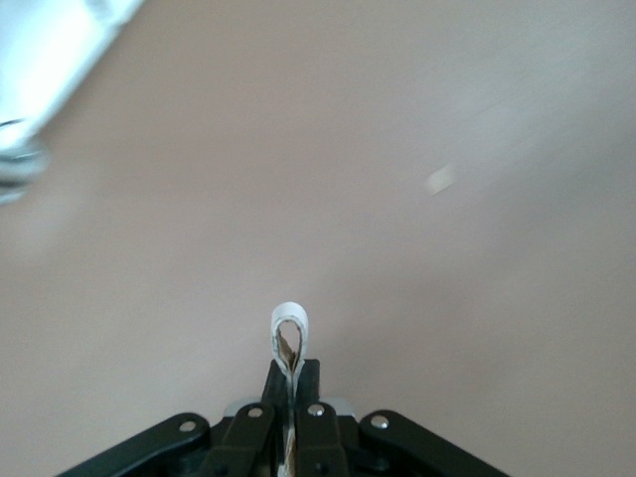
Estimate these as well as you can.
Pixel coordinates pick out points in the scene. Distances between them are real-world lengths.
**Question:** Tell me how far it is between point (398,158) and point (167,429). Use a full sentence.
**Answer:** The vector from point (398,158) to point (167,429) has a length of 10.5 inches.

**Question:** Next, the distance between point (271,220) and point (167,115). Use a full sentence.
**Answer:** A string stretched from point (271,220) to point (167,115) would measure 5.8 inches.

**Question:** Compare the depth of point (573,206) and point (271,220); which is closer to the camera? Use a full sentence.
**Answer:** Of point (573,206) and point (271,220), nearest the camera position is point (573,206).

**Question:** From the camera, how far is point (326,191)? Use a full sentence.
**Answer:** Point (326,191) lies at roughly 13.2 inches from the camera.

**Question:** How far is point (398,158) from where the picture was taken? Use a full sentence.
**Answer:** The estimated depth of point (398,158) from the camera is 12.6 inches.

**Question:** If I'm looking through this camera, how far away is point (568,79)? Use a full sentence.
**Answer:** Point (568,79) appears at a camera distance of 11.2 inches.

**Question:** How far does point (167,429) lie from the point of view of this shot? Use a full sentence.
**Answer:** Seen from the camera, point (167,429) lies at a depth of 4.2 inches.

